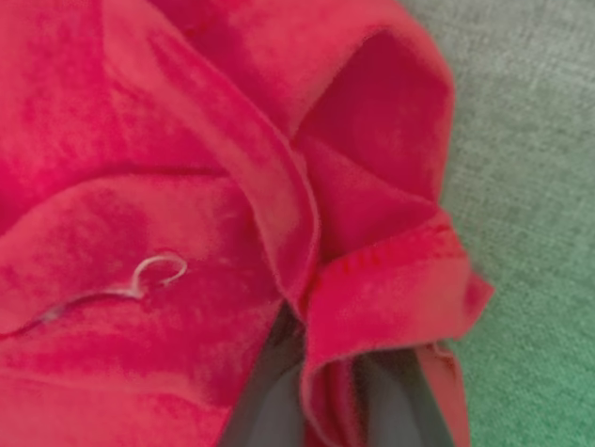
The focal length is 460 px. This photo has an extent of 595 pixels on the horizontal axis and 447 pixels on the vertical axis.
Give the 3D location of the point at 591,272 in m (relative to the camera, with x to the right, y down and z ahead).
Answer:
(0.052, 0.009, 0.077)

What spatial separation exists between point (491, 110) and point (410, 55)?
0.02 meters

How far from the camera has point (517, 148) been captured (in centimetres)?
7.7

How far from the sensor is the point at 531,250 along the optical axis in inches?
3.14

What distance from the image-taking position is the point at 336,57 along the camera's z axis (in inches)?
2.86

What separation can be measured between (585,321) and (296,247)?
0.05m

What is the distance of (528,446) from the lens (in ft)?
0.29

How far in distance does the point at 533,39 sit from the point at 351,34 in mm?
30

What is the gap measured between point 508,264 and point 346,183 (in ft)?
0.11

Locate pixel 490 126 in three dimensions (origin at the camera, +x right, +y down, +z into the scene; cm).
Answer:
(3.3, -1.7, 7.8)

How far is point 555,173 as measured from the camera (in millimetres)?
76

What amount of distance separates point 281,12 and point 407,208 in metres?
0.04

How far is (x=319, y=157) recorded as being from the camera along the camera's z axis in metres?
0.08

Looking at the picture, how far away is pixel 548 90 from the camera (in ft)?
0.24

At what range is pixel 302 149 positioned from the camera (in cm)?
8.3

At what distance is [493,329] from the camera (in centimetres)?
8.4

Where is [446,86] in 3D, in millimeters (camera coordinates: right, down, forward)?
(25, -23, 75)

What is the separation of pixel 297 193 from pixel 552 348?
55mm
